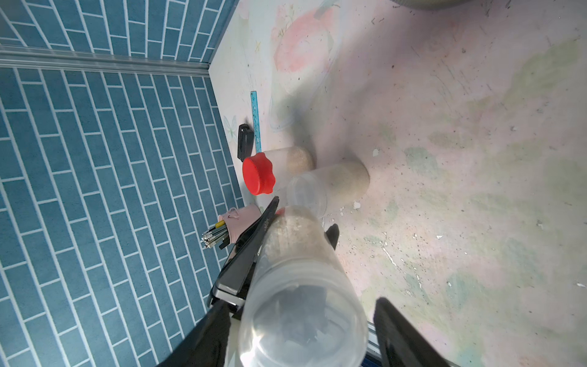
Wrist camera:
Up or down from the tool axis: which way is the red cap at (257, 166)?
down
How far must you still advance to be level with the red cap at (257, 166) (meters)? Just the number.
0.268
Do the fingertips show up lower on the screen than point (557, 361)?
no
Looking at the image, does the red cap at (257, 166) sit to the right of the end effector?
no
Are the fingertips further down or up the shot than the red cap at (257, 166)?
down
